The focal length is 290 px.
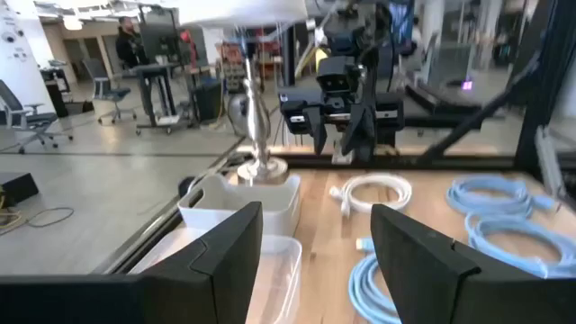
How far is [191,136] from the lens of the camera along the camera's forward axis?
3.324 metres

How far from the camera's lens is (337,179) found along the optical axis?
22.27 inches

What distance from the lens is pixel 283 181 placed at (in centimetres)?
59.3

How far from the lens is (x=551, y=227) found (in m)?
0.399

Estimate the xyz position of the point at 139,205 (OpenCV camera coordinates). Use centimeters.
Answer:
(-113.4, 30.6, 216.7)

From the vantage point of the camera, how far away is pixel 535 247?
0.374 meters

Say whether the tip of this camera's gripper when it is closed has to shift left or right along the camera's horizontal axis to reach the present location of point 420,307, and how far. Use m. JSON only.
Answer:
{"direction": "right", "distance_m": 0.023}

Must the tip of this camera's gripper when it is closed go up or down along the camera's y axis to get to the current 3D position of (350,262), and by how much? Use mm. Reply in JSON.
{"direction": "down", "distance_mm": 111}

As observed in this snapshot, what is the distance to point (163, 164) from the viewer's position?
2.751 m

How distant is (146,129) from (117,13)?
1.609 metres

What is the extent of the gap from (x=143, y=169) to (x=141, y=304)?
298.1 centimetres

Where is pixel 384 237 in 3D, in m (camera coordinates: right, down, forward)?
(0.030, 0.023, 0.093)

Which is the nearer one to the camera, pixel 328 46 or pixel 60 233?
pixel 328 46

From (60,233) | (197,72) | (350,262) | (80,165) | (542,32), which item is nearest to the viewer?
(350,262)

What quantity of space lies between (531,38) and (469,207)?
42.8cm

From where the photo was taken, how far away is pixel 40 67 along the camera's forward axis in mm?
3713

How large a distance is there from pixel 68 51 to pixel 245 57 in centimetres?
474.1

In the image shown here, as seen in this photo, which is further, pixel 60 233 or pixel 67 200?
pixel 67 200

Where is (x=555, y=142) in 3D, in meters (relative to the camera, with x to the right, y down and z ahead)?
(0.525, -0.044, 0.571)

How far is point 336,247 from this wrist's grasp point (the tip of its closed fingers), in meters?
0.323

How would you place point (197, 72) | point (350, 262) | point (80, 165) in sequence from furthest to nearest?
1. point (197, 72)
2. point (80, 165)
3. point (350, 262)

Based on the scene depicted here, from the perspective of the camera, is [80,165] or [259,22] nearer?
[259,22]

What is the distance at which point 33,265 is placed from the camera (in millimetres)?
1708

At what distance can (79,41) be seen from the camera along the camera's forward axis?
3.948 m

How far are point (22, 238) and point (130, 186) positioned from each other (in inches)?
29.37

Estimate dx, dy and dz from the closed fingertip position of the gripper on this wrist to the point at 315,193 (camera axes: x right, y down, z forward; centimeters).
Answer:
(3.5, 3.3, 42.4)

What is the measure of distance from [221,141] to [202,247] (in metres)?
3.097
